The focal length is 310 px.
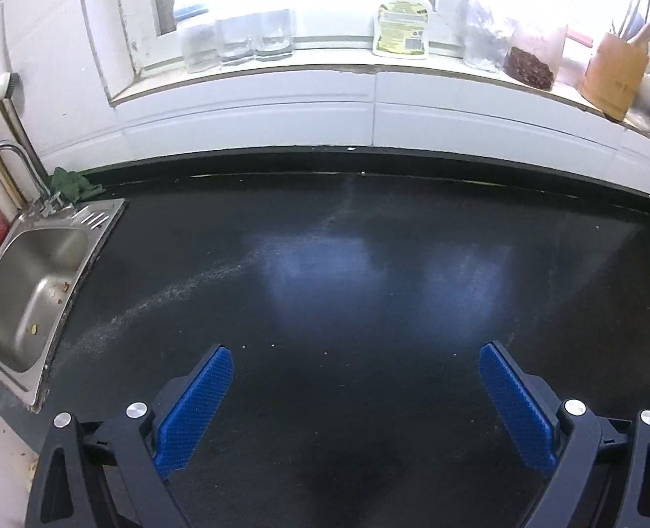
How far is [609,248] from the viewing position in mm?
339

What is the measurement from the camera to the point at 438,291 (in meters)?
0.33

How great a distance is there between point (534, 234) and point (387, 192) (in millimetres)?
229

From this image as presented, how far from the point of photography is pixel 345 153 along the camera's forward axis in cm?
43.3

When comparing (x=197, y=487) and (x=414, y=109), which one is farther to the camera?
(x=414, y=109)

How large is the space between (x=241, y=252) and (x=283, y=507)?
0.29 meters

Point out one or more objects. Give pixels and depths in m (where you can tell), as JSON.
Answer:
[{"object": "windowsill", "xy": [341, 59], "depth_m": 0.350}, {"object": "dark bench", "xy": [351, 284], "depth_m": 0.339}, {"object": "sink", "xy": [28, 284]}]

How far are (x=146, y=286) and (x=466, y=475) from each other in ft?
1.39

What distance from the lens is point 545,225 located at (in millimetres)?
375

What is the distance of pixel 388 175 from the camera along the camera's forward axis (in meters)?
0.45

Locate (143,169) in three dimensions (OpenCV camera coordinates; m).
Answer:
(-0.345, -0.173, 0.483)

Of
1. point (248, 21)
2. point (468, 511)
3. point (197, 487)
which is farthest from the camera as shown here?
point (248, 21)

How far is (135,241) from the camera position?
1.333 ft

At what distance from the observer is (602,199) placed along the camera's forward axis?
0.40 meters

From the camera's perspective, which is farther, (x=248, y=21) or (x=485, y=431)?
(x=248, y=21)

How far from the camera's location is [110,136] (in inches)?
17.16

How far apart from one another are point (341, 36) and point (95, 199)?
1.803 feet

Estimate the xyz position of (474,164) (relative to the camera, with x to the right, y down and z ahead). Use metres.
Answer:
(0.228, -0.154, 0.414)
